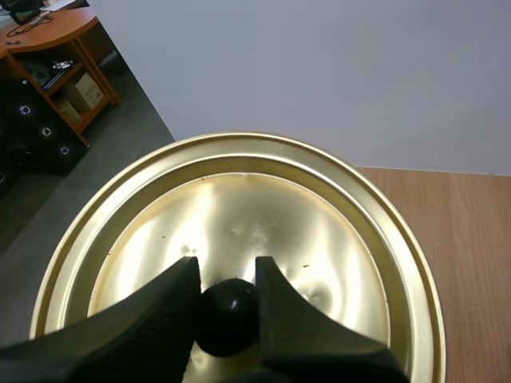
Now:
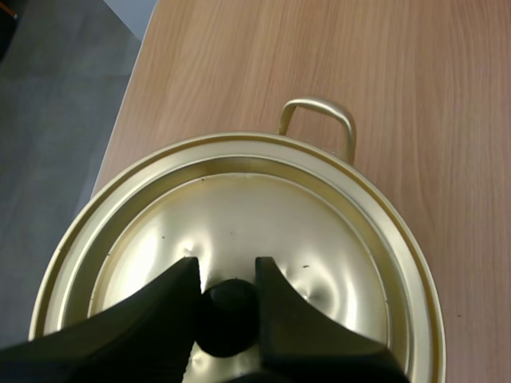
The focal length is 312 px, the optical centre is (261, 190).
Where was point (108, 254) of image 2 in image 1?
moved
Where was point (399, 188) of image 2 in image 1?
hidden
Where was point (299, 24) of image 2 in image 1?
hidden
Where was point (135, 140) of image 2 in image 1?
hidden
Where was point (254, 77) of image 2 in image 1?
hidden
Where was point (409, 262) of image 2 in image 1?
moved
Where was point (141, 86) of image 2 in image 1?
hidden
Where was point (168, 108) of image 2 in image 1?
hidden
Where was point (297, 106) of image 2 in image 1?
hidden
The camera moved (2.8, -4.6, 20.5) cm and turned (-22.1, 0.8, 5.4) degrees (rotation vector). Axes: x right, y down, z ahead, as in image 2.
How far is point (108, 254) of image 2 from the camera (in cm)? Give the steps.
In image 1: it moved, so can't triangulate
Depth by eye: about 14.5 cm
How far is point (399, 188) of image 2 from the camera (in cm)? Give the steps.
In image 1: hidden, so can't triangulate
Depth by eye: about 25.1 cm
